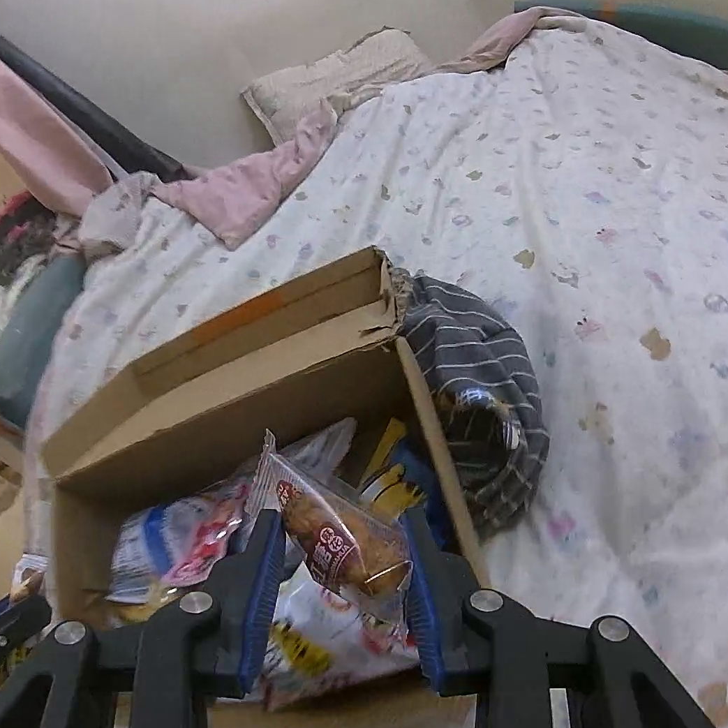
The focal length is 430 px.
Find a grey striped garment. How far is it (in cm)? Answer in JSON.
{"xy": [476, 366], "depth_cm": 28.0}
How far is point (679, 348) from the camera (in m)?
0.236
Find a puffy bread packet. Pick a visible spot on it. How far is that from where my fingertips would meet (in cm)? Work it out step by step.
Where the fingertips would meet: pixel (344, 531), depth ≈ 12.9 cm
Puffy bread packet: pixel (356, 554), depth ≈ 11.1 cm
Forward = object depth − fingertip depth = 11.1 − 12.9 = -1.8 cm
Right of the fingertips ≈ 0.3 cm
Down from the fingertips ≈ 0.1 cm
Straight-line distance = √(forward² + right² + down²) = √((-1.8)² + 0.3² + 0.1²) = 1.8 cm
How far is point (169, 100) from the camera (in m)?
1.121
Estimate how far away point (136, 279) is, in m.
0.624
